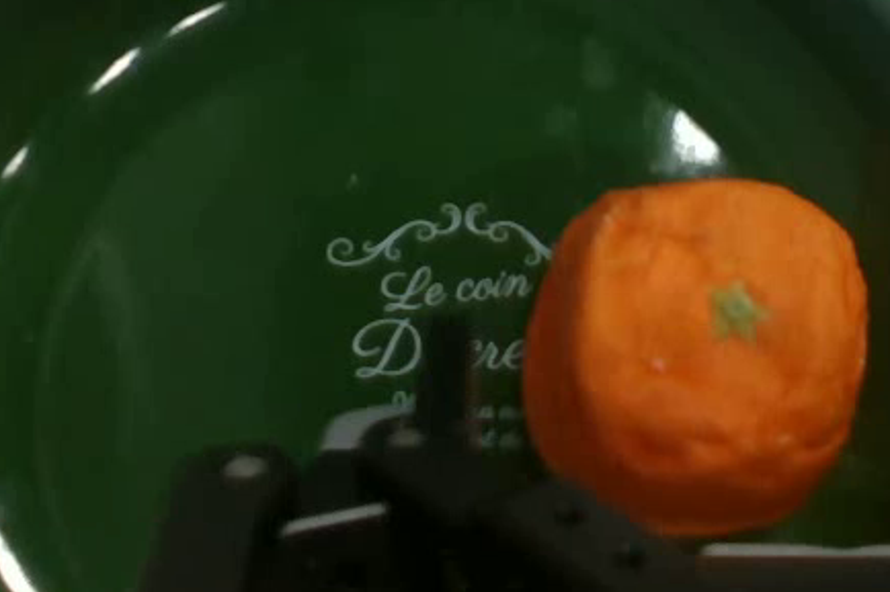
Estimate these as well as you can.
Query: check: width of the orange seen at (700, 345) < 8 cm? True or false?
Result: true
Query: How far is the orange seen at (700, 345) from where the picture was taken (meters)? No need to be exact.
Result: 0.19 m
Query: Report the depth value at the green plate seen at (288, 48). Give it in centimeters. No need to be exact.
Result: 26 cm
